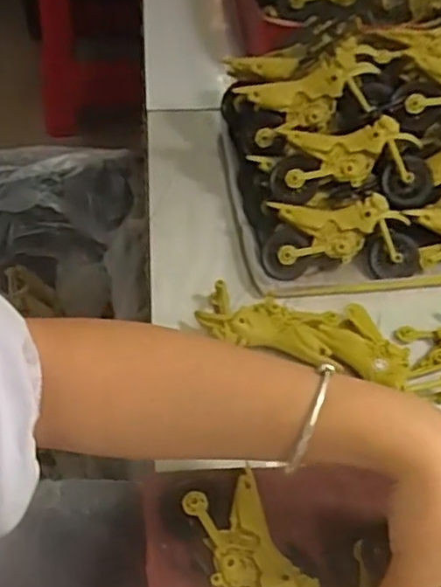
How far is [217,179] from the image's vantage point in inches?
22.83

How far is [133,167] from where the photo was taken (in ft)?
2.489

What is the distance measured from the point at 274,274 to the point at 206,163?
0.155 meters

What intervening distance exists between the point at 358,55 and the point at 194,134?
173 millimetres

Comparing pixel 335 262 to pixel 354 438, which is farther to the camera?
pixel 335 262

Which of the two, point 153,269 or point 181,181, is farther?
point 181,181

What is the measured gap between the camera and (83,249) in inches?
32.34

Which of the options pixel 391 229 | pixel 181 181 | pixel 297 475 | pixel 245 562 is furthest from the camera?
pixel 181 181

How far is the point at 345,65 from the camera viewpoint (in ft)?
1.629

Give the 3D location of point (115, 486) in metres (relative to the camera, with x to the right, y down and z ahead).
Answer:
(-0.084, 0.153, 0.495)

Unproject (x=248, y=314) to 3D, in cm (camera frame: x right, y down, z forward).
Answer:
(1.9, 1.5, 45.6)

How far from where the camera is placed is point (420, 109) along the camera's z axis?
50.1 cm

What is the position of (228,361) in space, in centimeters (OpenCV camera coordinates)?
(0.4, 3.2, 30.5)

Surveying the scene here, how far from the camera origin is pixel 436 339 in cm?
46.6

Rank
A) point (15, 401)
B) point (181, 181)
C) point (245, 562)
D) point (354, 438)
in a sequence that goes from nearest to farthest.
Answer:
point (15, 401), point (354, 438), point (245, 562), point (181, 181)

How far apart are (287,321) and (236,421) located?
17.2 cm

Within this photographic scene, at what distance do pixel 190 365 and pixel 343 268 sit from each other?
23.7 cm

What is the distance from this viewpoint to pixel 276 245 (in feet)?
1.650

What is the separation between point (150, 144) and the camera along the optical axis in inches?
24.23

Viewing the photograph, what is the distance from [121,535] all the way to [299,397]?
1.025ft

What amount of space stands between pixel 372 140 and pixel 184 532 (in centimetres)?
31.3

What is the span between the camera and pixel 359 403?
28.3cm

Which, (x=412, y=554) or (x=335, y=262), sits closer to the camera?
(x=412, y=554)
